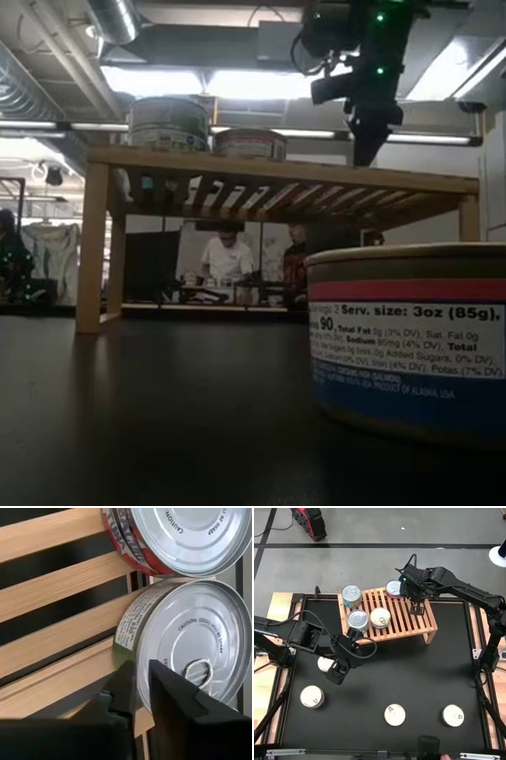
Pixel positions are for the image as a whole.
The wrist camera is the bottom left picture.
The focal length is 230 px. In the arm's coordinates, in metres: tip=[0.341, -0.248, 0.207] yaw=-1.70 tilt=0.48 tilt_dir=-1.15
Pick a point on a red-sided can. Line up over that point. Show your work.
Red-sided can: pixel (190, 536)
Going straight down, the gripper lands at: (108, 657)
Gap right in the picture ≈ 0.029 m
Gap up in the picture ≈ 0.066 m
Picture right, in the arm's axes = (cos(yaw), sin(yaw)) = (cos(-1.70), sin(-1.70)) = (-0.129, -0.992)
Picture up, in the arm's axes = (-sin(yaw), cos(yaw)) = (0.992, -0.129)
Move = gap right × picture right + gap up × picture up = 0.029 × (-0.129, -0.992) + 0.066 × (0.992, -0.129) = (0.062, -0.037) m
Target = tip + move = (0.341, -0.248) + (0.062, -0.037) = (0.403, -0.285) m
Distance to move = √(0.062² + (-0.037)²) = 0.072 m
Already lined up (within 0.02 m)? 0.072 ≥ 0.02, so no
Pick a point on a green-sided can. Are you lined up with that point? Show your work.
Green-sided can: pixel (194, 644)
Going straight down, the gripper lands at: (108, 657)
Gap right in the picture ≈ 0.042 m
Gap up in the picture ≈ 0.010 m
Picture right, in the arm's axes = (cos(yaw), sin(yaw)) = (cos(-1.70), sin(-1.70)) = (-0.129, -0.992)
Picture up, in the arm's axes = (-sin(yaw), cos(yaw)) = (0.992, -0.129)
Move = gap right × picture right + gap up × picture up = 0.042 × (-0.129, -0.992) + 0.010 × (0.992, -0.129) = (0.005, -0.043) m
Target = tip + move = (0.341, -0.248) + (0.005, -0.043) = (0.346, -0.291) m
Distance to move = √(0.005² + (-0.043)²) = 0.043 m
Lined up (within 0.02 m)? 0.043 ≥ 0.02, so no
